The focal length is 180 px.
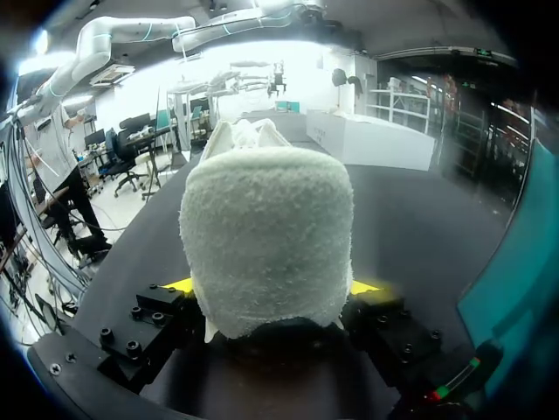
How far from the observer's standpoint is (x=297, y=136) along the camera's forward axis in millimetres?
642

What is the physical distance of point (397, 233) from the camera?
0.586 feet

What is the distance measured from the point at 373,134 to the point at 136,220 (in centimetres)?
47.1

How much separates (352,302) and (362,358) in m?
0.051

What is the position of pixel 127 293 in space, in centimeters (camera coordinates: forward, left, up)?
(12.0, 13.7, -7.6)

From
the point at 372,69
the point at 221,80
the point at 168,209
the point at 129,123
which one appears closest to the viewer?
the point at 168,209

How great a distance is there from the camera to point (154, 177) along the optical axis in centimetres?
242.7

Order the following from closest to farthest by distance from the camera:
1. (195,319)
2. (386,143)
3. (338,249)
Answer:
(338,249), (195,319), (386,143)

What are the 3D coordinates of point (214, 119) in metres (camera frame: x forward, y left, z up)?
(3.372, 1.234, 1.942)

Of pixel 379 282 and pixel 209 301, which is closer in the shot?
pixel 209 301

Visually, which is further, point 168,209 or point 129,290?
point 168,209

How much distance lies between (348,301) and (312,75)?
15.808 ft

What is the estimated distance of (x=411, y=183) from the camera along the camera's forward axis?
297mm

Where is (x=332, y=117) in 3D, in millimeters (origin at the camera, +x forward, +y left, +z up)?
(395, -145, 233)

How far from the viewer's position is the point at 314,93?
373.6cm

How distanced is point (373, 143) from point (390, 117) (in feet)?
13.844

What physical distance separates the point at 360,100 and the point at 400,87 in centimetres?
135.2

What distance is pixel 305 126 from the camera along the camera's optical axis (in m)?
0.896

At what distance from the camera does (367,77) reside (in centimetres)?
340.6

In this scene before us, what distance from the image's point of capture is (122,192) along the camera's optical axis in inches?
84.92

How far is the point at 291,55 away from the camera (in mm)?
3152

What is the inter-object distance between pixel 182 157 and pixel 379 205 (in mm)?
1957

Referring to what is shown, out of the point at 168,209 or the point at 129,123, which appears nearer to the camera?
the point at 168,209
